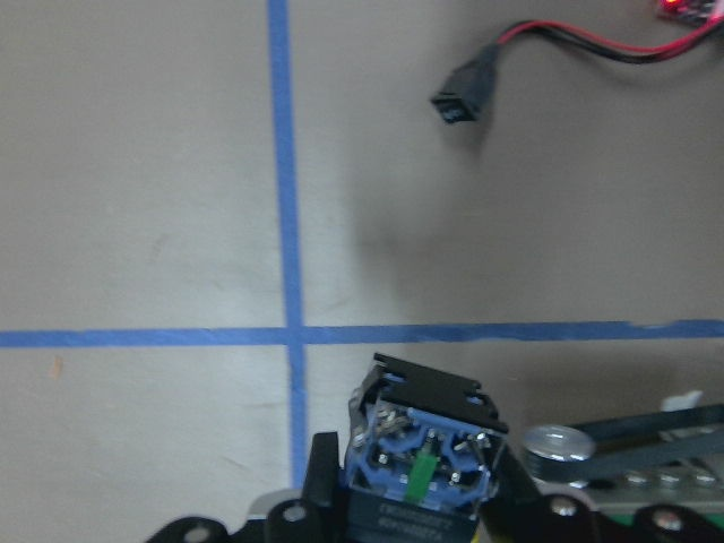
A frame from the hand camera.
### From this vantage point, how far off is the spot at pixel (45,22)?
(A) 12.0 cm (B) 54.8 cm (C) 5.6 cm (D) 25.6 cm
D

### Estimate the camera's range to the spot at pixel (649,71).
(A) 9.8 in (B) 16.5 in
A

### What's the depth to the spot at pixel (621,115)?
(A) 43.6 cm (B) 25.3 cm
B

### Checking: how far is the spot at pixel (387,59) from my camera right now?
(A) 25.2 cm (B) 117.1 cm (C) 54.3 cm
A

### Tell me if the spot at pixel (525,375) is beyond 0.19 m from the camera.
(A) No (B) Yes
B

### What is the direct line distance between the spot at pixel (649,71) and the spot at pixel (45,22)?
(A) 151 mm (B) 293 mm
B

